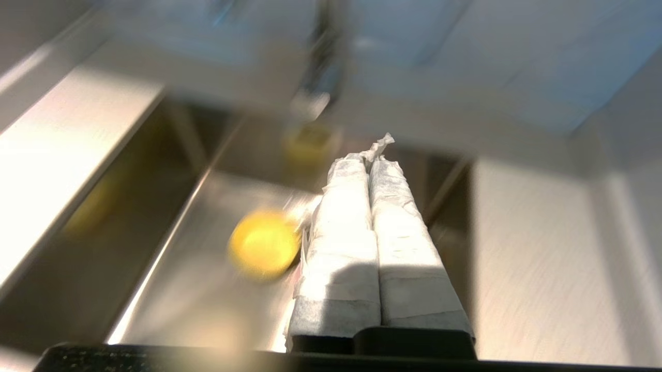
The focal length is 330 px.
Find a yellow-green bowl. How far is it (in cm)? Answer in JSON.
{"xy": [265, 244], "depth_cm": 60.4}
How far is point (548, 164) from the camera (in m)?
0.483
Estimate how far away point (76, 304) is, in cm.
44.7
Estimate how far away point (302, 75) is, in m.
0.528
